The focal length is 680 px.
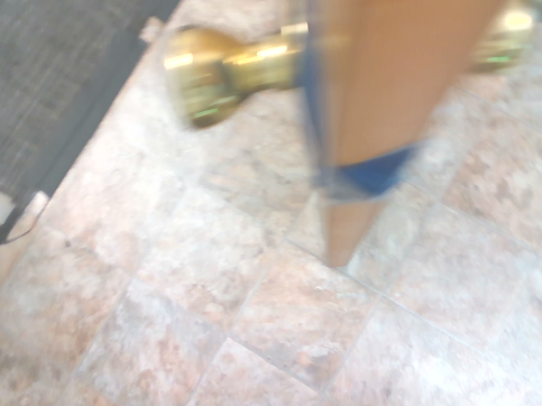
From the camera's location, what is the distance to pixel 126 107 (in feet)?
4.100

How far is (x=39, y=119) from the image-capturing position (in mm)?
1263

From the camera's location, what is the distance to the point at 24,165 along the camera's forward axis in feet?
4.121

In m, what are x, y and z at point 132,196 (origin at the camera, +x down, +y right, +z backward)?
(-0.011, -0.249, -1.231)

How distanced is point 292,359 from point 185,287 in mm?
223

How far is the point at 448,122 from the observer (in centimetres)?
121.2

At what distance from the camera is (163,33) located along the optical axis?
126.4 centimetres

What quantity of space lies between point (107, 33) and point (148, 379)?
63.6cm

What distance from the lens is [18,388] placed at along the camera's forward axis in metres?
1.207

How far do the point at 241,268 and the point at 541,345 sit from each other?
52.4 centimetres

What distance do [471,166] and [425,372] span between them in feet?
1.199

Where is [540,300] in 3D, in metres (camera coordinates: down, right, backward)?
(0.165, 0.458, -1.172)

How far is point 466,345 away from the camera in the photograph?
117.0 centimetres

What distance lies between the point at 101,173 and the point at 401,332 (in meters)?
0.601

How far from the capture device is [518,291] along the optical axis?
3.855 ft

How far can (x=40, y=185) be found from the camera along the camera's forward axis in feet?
4.100

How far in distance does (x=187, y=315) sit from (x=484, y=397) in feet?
1.706

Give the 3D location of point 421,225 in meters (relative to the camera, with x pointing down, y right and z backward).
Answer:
(0.040, 0.264, -1.196)
